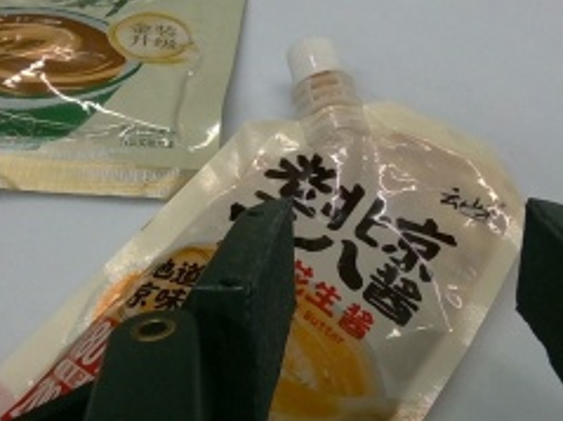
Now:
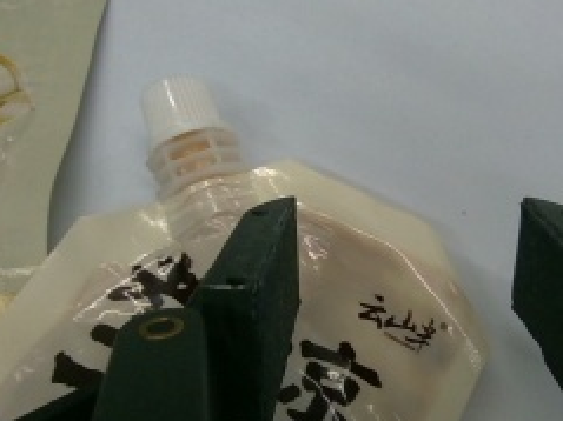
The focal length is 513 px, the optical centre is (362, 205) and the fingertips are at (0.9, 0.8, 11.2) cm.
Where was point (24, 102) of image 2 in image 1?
[196, 51]
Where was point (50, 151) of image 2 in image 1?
[217, 83]
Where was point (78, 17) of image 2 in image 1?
[229, 0]
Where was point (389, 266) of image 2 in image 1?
[464, 171]
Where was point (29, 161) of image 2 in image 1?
[203, 87]
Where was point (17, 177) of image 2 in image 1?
[196, 96]
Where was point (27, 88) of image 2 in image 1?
[197, 43]
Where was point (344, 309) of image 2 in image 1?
[430, 197]
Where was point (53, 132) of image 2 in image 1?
[217, 72]
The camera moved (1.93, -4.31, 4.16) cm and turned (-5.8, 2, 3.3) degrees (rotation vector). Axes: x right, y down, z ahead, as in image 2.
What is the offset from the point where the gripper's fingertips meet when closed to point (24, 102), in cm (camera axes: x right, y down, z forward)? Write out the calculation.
Same point in image 1: (196, 51)
Lens distortion: small
Corrected for the turn = (196, 51) rotated by (5.8, -2, -3.3) degrees = (159, 1)
Shift in x = 159 - 24 = 135 px
Pixels from centre = 159 - 362 = -203 px
Depth = (focal length * move right - pixels from centre * move ahead) / shift = (513 * 1.93 - (-203) * 4.16) / 135 = (990.09 - (-844.48)) / 135 = 1834.57 / 135 = 13.6 cm
Right of the camera ~ -9.1 cm
Down from the camera ~ -2.8 cm
From the fingertips = (right, down, depth) - fingertips = (-9.1, -2.8, 13.6) - (0.9, 0.8, 11.2) = (-10.0, -3.6, 2.4) cm
Between the fingers? no
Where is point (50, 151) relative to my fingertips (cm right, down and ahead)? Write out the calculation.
Same point in image 1: (217, 83)
Lens distortion: small
Corrected for the turn = (217, 83) rotated by (5.8, -2, -3.3) degrees = (184, 34)
Shift in x = 184 - 50 = 134 px
Pixels from centre = 184 - 362 = -178 px
Depth = (focal length * move right - pixels from centre * move ahead) / shift = (513 * 1.93 - (-178) * 4.16) / 134 = (990.09 - (-740.48)) / 134 = 1730.57 / 134 = 12.9 cm
Right of the camera = (x - centre x) * depth / focal length = (50 - 362) * 12.9 / 513 = -7.8 cm
Down from the camera = (y - centre y) * depth / focal length = (151 - 205) * 12.9 / 513 = -1.4 cm
From the fingertips = (right, down, depth) - fingertips = (-7.8, -1.4, 12.9) - (0.9, 0.8, 11.2) = (-8.7, -2.2, 1.7) cm
Between the fingers? no
